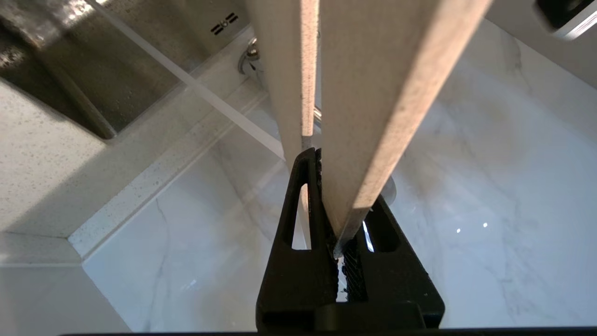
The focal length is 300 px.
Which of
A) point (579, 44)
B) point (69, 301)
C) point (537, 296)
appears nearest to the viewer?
point (69, 301)

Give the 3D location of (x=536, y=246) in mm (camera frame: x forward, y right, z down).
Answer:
(467, 374, 124)

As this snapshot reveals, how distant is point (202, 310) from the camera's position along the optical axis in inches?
17.63

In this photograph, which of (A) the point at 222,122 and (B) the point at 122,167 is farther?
(A) the point at 222,122

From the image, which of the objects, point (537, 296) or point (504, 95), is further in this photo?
point (504, 95)

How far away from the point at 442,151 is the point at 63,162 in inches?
22.06

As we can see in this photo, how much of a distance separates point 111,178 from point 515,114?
0.69m

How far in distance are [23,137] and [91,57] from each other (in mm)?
204

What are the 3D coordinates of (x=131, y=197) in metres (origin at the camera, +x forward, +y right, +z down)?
(0.487, -0.273, 0.047)

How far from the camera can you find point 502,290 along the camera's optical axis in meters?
0.45

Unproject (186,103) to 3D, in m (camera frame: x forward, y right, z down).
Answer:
(0.470, -0.177, -0.101)

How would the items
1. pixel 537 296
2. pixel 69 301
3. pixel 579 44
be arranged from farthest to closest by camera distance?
pixel 579 44
pixel 537 296
pixel 69 301

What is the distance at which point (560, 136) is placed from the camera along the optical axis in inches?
20.63

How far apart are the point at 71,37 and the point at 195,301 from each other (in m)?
0.45

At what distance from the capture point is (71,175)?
390 millimetres

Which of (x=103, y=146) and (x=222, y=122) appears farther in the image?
(x=222, y=122)

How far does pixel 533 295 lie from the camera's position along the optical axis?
447 mm

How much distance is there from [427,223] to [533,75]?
1.200 feet

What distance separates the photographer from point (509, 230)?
0.48 meters

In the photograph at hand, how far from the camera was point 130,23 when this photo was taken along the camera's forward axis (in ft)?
1.56

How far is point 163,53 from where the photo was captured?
465mm

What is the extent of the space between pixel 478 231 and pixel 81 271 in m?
0.62

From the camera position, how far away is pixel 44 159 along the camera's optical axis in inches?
13.55
